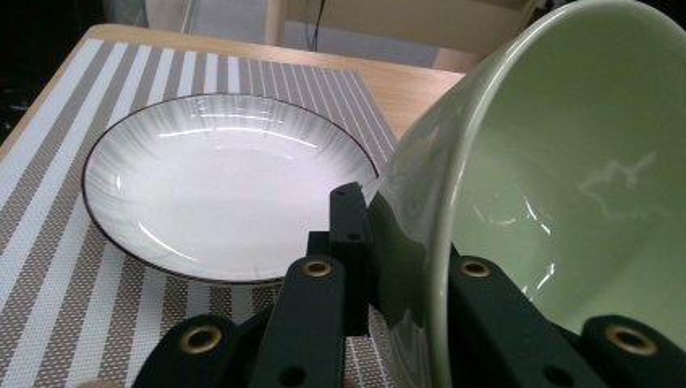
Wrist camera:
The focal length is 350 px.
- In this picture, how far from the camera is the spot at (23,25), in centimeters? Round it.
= 108
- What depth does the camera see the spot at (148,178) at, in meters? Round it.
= 0.23
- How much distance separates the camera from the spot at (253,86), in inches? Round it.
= 14
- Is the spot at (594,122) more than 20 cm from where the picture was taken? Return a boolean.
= False
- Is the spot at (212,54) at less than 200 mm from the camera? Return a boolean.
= False
